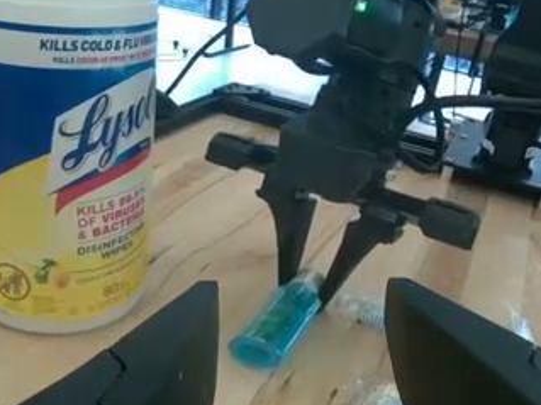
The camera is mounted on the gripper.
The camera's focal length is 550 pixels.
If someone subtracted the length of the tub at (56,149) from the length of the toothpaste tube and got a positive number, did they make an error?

yes

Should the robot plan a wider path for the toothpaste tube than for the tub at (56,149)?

no

